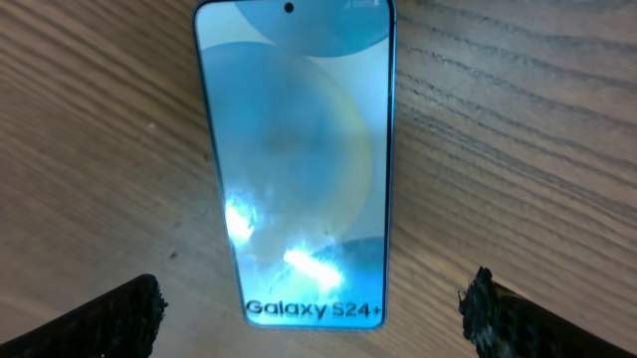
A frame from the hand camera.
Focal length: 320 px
Operator: Determine the additional camera distance of the point at column 236, row 295 over the point at column 421, row 198. Report lengths in m. Digits only.
Robot: 0.029
Operator: How far do you reckon the point at column 421, row 198 is from the point at column 616, row 313 in m? Digits only.
Robot: 0.123
Operator: Can you tell if the point at column 405, row 122 is closer to the camera than the point at column 307, row 293?
Robot: Yes.
Operator: How long would a straight line from the point at column 19, row 90 to the point at column 405, row 122 be in m? Digits only.
Robot: 0.172
Operator: depth of the point at column 19, row 90
Report lengths in m. Digits only.
Robot: 0.144
Operator: Taking 0.1 metres as the threshold, is the point at column 616, row 313 beyond it from the camera?
Robot: Yes.
Operator: How far back from the lens is the point at column 418, row 275 in m? Digits only.
Robot: 0.164
